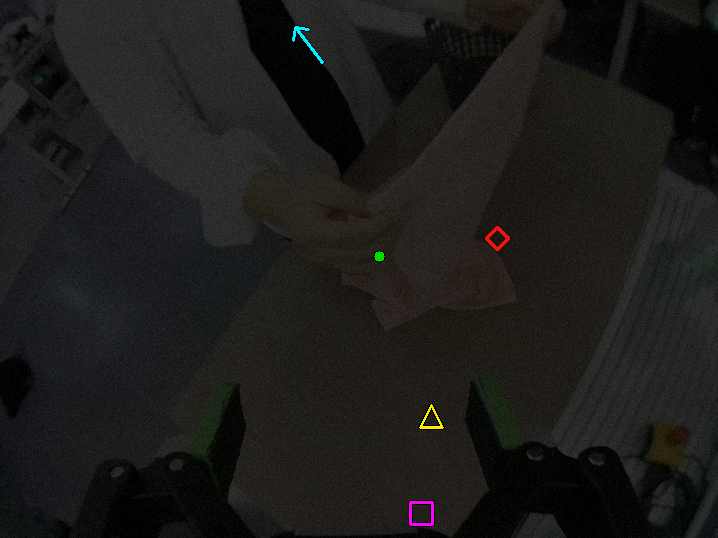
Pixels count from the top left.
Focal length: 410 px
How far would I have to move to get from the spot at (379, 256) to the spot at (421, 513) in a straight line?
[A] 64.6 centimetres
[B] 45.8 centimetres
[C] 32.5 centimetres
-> B
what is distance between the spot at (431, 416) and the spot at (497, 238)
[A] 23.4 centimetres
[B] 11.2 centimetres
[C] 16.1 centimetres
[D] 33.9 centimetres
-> D
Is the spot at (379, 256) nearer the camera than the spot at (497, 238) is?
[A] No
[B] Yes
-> B
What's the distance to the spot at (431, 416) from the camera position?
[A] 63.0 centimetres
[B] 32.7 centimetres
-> A
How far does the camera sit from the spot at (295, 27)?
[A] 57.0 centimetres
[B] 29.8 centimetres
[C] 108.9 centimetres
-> A
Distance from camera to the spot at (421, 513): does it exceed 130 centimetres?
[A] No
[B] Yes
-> A
